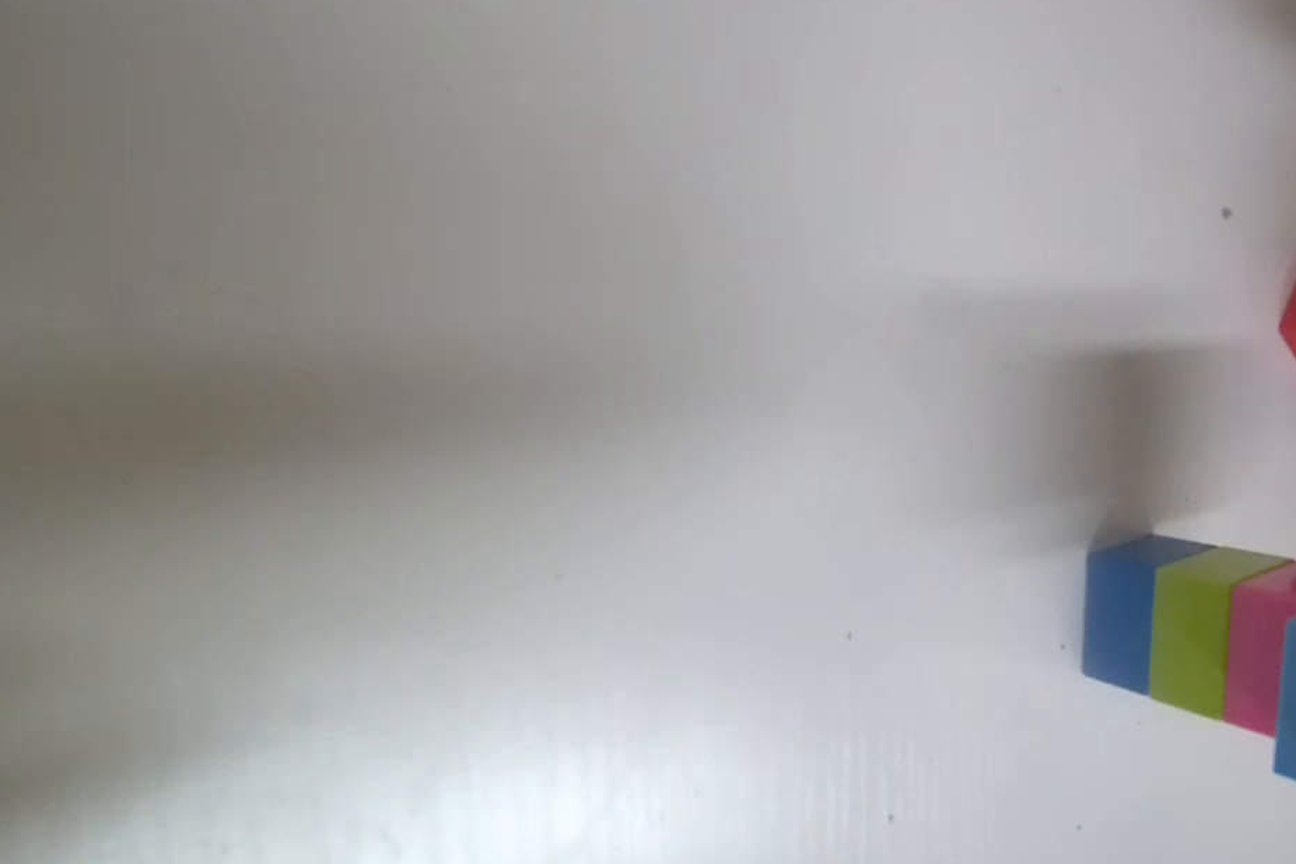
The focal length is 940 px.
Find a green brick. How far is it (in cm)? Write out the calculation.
Location: (1188, 677)
Endpoints: (1166, 702), (1230, 550)
Apparent size = √((1230 - 1166)² + (702 - 550)²) = 165 px
True size ≈ 3.7 cm
Distance = focal length × true size / apparent size = 940 × 3.7 / 165 = 21.1 cm
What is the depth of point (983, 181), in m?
0.195
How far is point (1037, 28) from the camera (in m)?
0.199
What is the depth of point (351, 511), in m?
0.130
